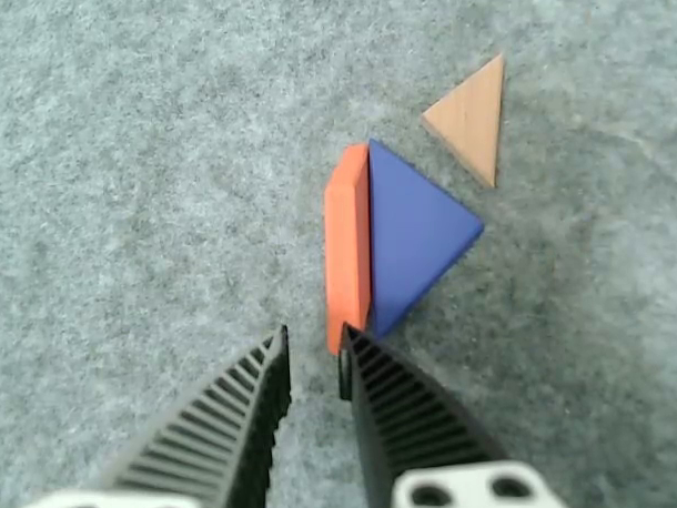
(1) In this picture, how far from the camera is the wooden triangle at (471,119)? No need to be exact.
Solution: 153 millimetres
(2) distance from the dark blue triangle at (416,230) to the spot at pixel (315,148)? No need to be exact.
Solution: 48 millimetres
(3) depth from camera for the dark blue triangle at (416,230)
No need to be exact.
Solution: 145 millimetres
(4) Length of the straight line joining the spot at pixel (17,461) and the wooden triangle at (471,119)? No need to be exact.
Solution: 187 millimetres
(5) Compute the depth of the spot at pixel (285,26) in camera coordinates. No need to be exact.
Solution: 184 millimetres
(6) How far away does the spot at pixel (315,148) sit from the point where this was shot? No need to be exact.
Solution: 169 millimetres
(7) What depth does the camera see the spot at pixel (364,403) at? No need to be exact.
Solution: 100 millimetres
